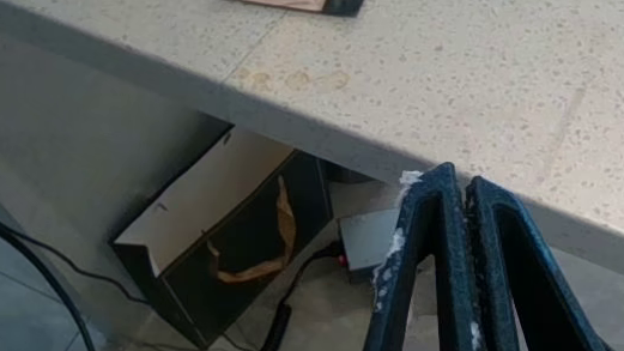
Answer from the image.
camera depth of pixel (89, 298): 113.5 centimetres.
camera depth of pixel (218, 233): 109.6 centimetres.
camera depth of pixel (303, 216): 123.8 centimetres.
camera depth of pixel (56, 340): 129.1 centimetres.
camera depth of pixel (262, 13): 47.5 centimetres.
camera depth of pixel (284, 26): 46.9 centimetres.
